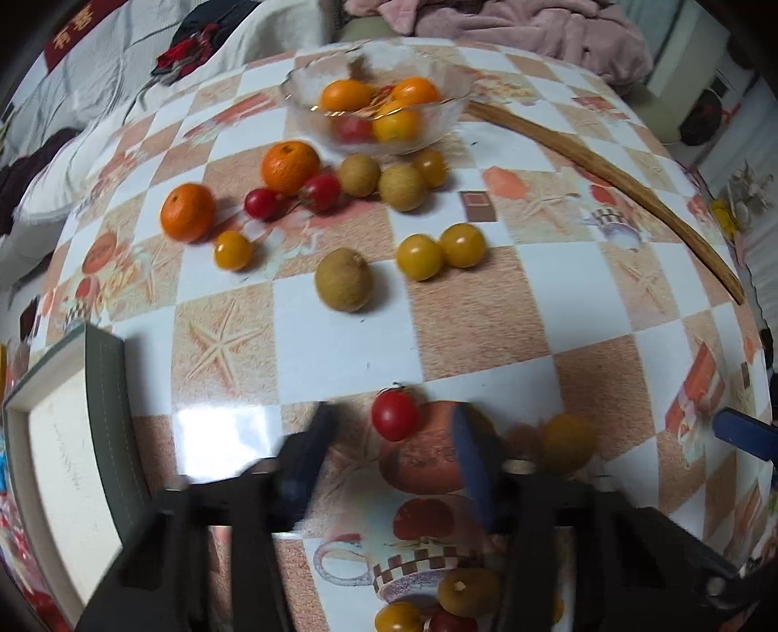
**Question:** Making a collage where they overlap and the real depth order is kept, which of the red cherry tomato at x=395, y=411 or the long wooden stick at x=495, y=114 goes in front?
**Answer:** the red cherry tomato

**Question:** Poking the long wooden stick at x=495, y=114 so it drifts toward the tan fruit at x=344, y=277: left or right side, as the camera sees it?
**Answer:** right

**Question:** Measured horizontally, which is nearer the left border of the photo: the long wooden stick at x=495, y=114 or the tan fruit at x=344, y=277?
**Answer:** the tan fruit

**Question:** First claim: the tan fruit at x=344, y=277 is nearer the camera than the long wooden stick at x=495, y=114. Second claim: the long wooden stick at x=495, y=114 is nearer the camera than the tan fruit at x=344, y=277. Which is false, the first claim or the second claim?
**Answer:** the second claim

